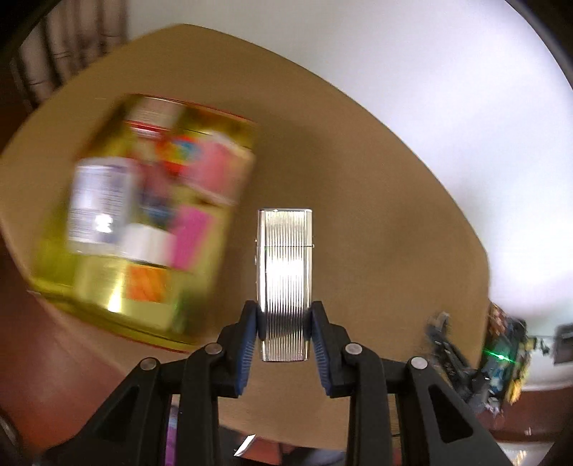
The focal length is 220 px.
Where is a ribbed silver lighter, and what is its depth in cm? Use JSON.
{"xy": [285, 230], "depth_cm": 10.9}
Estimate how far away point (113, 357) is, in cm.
15.2
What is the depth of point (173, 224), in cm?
18.4
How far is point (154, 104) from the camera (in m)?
0.179
